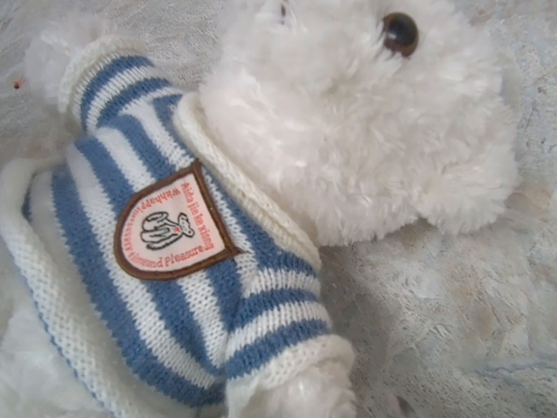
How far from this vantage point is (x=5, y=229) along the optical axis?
4.85 inches

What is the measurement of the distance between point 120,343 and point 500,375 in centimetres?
14.6

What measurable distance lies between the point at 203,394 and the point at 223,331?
2.4cm

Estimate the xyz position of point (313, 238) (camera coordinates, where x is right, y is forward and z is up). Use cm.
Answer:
(1.4, 14.5, -1.2)

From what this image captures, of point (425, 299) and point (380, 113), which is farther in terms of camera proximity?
point (425, 299)

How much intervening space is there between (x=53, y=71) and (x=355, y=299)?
6.66 inches

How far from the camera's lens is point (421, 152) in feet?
0.450

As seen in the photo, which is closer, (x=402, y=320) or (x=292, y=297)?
(x=292, y=297)

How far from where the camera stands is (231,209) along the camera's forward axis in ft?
0.411

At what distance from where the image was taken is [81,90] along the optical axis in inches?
6.57

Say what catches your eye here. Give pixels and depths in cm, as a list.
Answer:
- blue-and-white striped shirt (157, 280): 11.8 cm

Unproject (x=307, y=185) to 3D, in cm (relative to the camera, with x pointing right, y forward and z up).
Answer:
(1.1, 13.5, 0.7)

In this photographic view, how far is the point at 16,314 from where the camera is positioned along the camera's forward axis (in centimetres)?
13.0

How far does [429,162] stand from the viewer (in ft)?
0.458

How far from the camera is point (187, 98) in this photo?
0.145 meters

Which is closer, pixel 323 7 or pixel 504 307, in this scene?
pixel 323 7

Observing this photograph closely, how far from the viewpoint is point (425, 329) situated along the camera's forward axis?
157 millimetres

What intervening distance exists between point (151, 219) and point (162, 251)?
0.039 ft
